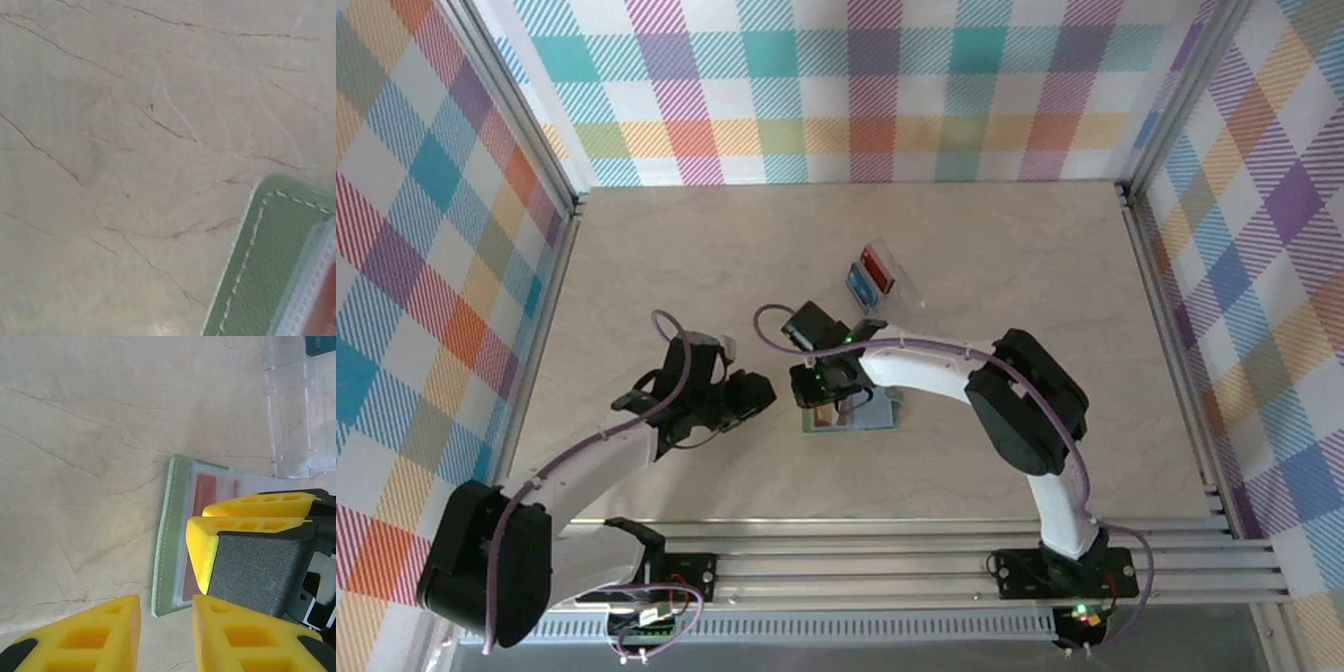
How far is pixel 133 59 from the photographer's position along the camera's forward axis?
117mm

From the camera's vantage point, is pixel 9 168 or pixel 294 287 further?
pixel 9 168

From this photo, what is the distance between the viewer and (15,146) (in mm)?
131

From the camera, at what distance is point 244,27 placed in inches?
4.18

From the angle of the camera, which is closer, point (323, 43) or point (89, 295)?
point (323, 43)

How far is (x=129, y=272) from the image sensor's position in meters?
0.120

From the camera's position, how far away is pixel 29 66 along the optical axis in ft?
0.419

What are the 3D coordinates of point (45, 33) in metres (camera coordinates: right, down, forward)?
(-0.029, -0.032, 0.125)

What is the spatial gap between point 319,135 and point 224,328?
0.049 meters

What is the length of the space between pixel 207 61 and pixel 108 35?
2.5 centimetres

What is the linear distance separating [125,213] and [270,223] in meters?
0.035

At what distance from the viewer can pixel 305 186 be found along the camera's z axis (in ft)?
0.337

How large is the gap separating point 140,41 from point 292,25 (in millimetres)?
35

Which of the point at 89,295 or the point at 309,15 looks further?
the point at 89,295

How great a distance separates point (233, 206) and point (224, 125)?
0.018 meters

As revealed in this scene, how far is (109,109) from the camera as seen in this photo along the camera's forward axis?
0.393ft

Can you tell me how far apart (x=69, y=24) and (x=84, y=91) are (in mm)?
16

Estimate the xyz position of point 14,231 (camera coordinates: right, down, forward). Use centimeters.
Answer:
(-4.0, 1.7, 13.2)

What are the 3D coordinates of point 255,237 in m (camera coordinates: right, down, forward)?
(0.020, 0.016, 0.107)

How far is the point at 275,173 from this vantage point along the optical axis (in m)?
0.105

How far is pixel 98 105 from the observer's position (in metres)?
0.121
